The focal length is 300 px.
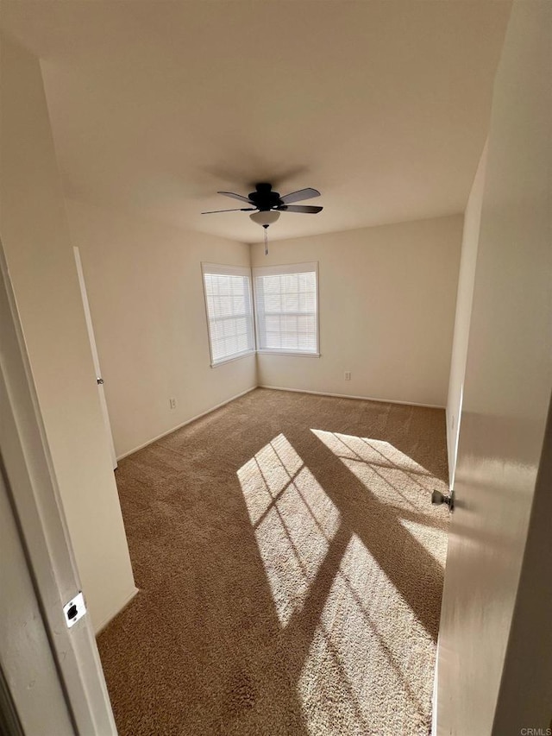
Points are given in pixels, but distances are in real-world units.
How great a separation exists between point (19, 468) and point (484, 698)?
2.50ft

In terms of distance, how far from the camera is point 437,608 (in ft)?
4.85

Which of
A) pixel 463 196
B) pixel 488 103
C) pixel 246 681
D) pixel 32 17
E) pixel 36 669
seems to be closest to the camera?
pixel 36 669

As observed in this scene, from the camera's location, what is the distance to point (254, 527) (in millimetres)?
2053

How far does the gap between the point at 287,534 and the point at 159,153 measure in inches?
100

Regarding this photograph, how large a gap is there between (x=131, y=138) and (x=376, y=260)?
10.5 ft

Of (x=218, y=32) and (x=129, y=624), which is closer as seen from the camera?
(x=218, y=32)

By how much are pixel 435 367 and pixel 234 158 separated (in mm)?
3394

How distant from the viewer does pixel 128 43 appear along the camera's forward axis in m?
1.10

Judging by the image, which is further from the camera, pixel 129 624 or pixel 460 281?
pixel 460 281

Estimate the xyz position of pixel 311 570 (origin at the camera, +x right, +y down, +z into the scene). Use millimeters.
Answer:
(205, 1159, 1707)

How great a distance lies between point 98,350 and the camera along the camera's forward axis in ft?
9.25

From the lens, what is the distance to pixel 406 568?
1.71 m

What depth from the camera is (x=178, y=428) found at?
373cm

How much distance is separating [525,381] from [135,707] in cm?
175

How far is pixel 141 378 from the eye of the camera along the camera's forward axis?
3.27 metres

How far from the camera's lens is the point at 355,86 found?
135 cm

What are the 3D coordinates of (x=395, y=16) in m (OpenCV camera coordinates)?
(0.41, -1.20, 1.02)

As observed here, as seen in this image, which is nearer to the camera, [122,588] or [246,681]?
[246,681]

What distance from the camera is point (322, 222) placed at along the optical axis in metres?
3.60

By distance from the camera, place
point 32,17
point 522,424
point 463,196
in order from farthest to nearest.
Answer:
point 463,196
point 32,17
point 522,424

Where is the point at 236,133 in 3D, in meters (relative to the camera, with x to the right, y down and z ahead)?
(-0.22, -1.30, 1.66)

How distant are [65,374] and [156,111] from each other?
133cm
